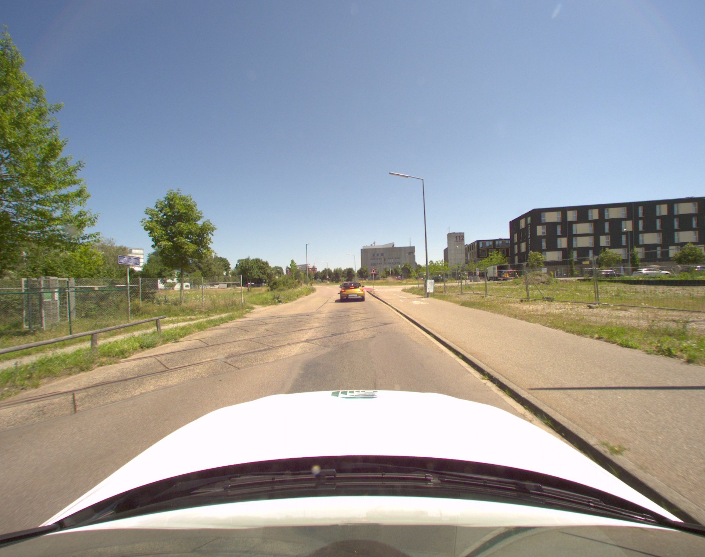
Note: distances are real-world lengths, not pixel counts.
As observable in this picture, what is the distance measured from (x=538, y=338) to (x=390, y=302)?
37.0ft

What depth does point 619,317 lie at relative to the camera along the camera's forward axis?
348 inches

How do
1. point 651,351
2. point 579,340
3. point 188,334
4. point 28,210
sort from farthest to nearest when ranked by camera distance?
point 28,210
point 188,334
point 579,340
point 651,351

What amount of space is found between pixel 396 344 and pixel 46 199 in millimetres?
11590

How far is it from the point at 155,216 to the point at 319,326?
1258 centimetres

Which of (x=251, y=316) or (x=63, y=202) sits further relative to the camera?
(x=251, y=316)

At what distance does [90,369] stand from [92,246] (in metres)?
6.73

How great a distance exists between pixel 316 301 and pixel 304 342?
16.0 metres

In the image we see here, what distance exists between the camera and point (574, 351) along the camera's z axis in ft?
17.3

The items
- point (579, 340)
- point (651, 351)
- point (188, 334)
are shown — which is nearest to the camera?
point (651, 351)

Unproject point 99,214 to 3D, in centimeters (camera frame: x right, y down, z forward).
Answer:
(-884, -220, 990)

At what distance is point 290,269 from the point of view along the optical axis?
50560mm

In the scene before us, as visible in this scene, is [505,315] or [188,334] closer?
[188,334]

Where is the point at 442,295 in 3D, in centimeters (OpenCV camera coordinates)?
(651, 122, 2075)

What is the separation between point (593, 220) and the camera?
64.3 metres

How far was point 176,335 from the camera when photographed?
8.31m

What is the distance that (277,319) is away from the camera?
38.5 feet

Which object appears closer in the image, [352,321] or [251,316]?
[352,321]

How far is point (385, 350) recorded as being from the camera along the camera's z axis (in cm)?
609

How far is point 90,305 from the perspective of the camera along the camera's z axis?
13.7 meters

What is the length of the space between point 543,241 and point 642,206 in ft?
68.4

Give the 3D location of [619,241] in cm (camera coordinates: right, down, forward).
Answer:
(5876, -802, 6346)

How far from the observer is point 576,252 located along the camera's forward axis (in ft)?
214
